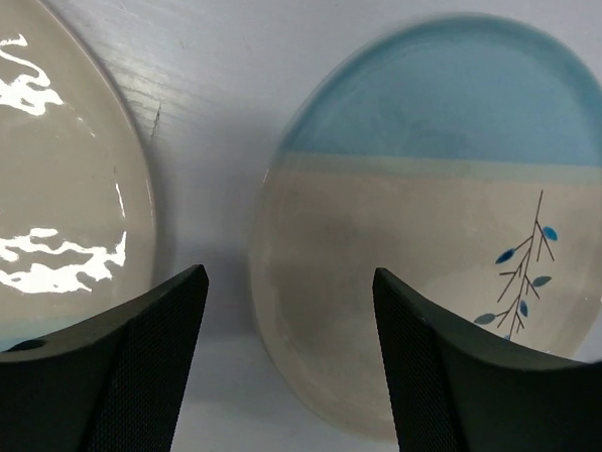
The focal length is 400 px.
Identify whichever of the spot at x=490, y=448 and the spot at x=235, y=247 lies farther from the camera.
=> the spot at x=235, y=247
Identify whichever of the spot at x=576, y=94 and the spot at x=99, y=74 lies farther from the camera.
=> the spot at x=576, y=94
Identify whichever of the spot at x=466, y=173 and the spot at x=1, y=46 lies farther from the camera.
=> the spot at x=466, y=173
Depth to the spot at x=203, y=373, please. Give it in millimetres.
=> 174 mm
